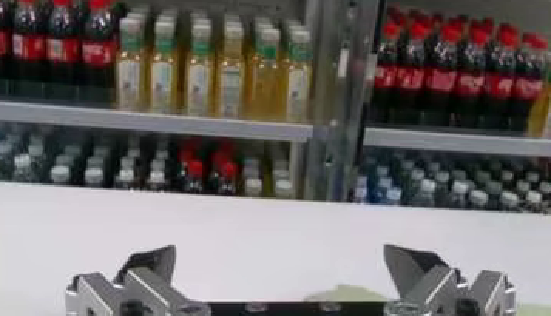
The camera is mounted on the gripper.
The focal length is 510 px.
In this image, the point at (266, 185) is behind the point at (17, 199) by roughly 28.3 inches.
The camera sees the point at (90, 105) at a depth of 41.9 inches.
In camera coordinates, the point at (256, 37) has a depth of 43.2 inches.
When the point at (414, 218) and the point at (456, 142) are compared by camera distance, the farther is the point at (456, 142).
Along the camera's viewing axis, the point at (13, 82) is 40.6 inches out.
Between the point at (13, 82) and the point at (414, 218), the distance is 33.8 inches.
